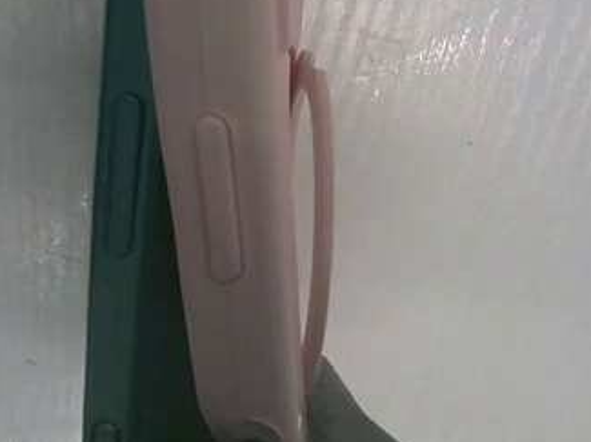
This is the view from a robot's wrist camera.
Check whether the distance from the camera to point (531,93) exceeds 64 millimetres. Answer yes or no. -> Yes.
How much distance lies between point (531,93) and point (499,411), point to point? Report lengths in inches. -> 3.2 inches
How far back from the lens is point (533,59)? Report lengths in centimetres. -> Maybe 14.7 centimetres.
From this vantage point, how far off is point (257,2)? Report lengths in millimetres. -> 67 millimetres, roughly.
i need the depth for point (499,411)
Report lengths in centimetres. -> Roughly 17.9 centimetres.
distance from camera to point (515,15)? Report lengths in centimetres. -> It's about 14.3 centimetres away.
